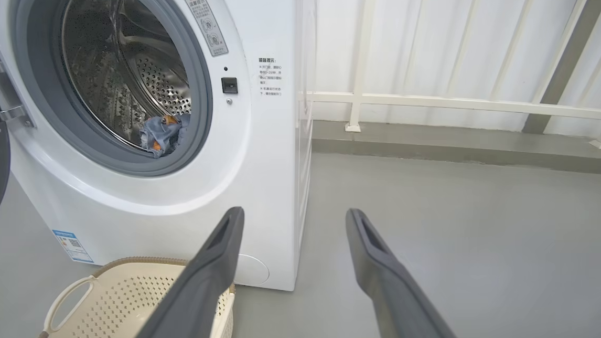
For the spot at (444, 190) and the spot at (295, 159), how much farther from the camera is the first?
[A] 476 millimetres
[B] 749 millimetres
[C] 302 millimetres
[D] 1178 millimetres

[A] 476 millimetres

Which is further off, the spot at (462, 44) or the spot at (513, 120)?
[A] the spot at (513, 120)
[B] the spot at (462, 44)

[A] the spot at (513, 120)

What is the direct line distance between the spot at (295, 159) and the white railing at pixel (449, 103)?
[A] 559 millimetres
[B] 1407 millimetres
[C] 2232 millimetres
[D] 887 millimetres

[D] 887 millimetres

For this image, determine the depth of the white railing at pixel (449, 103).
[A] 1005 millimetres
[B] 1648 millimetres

[A] 1005 millimetres

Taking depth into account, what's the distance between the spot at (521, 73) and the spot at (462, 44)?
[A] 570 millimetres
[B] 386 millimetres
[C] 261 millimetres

[C] 261 millimetres

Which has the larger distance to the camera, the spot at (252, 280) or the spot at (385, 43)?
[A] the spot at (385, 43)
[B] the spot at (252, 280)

[A] the spot at (385, 43)

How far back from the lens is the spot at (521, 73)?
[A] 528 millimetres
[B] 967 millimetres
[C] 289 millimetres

[B] 967 millimetres

